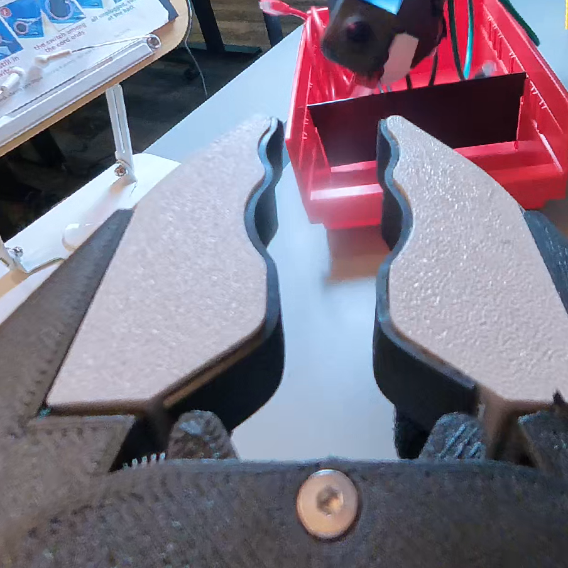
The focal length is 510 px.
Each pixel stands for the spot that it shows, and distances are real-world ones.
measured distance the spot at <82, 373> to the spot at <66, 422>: 6 millimetres.
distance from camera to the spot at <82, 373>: 73 millimetres.
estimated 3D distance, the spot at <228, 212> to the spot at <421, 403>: 46 millimetres.
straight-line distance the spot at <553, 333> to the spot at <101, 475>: 60 millimetres.
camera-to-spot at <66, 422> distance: 70 millimetres.
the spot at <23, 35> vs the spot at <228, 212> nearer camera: The spot at <228, 212>.
